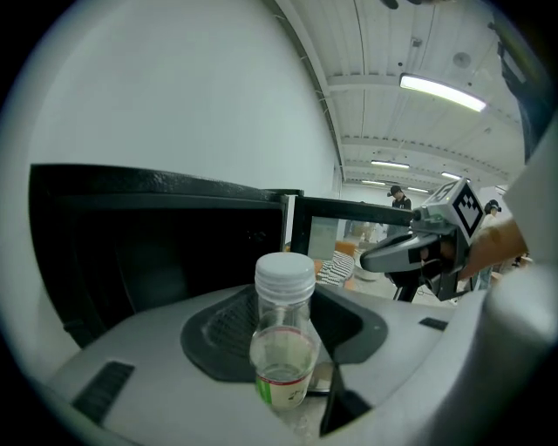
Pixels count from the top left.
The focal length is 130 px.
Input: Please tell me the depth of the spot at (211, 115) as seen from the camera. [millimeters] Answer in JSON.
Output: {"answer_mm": 415}
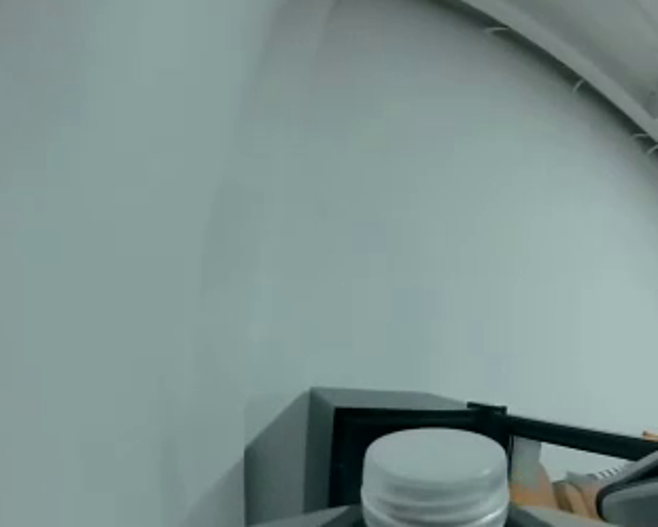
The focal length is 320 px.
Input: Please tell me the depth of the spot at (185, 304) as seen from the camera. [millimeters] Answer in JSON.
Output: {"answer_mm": 815}
